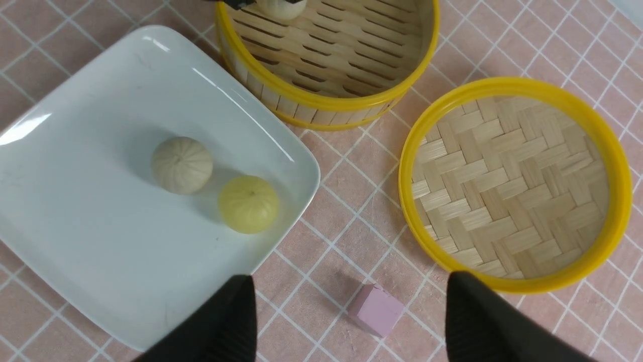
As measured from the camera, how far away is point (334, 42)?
479 millimetres

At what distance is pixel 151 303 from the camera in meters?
0.404

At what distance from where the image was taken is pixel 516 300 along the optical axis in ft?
1.593

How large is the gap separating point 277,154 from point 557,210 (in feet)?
0.962

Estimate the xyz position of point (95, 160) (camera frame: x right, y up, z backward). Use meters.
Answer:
(-0.217, 0.027, -0.422)

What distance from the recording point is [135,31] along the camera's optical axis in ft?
1.438

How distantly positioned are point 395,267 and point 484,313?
37.9 cm

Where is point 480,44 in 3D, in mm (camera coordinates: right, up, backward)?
(181, 175, -554)

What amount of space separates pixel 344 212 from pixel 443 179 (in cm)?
11.5

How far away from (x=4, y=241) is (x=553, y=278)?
0.495 m

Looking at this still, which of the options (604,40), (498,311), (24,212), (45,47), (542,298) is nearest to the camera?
(498,311)

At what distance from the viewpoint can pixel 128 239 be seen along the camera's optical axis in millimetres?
412

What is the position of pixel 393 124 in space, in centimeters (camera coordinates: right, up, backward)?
(6.8, 7.2, -50.5)

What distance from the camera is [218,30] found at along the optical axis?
44.9 cm

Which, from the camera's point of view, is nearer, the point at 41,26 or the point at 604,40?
the point at 41,26

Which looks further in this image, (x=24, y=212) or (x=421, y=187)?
(x=421, y=187)

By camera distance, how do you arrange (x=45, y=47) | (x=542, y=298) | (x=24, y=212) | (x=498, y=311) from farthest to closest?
1. (x=542, y=298)
2. (x=45, y=47)
3. (x=24, y=212)
4. (x=498, y=311)

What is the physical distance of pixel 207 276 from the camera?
42.0 centimetres

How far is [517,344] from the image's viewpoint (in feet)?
0.264

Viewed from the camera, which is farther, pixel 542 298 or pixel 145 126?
pixel 542 298

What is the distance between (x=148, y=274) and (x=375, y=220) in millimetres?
223

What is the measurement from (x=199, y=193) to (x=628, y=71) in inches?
21.88

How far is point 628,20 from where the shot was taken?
614 mm
